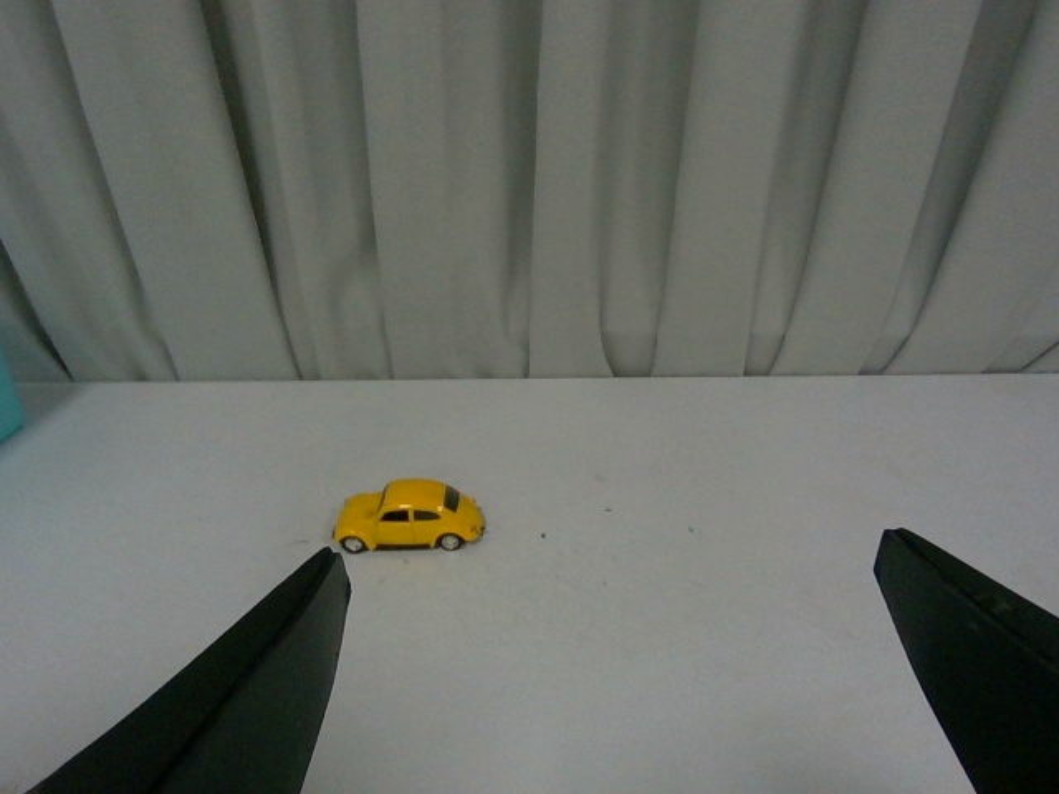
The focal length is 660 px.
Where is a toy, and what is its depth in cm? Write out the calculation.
Pixel: (409, 513)
Endpoints: (339, 518), (479, 513)
Size in the image = √((479 − 339)² + (518 − 513)²) = 140 px
True size ≈ 9.6 cm
Depth = focal length × true size / size in the image = 660 × 9.6 / 140 = 45.3 cm
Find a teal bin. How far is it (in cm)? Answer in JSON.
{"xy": [12, 417], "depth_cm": 59.8}
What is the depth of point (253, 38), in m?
0.502
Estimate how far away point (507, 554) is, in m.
0.461
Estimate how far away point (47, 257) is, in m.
0.590
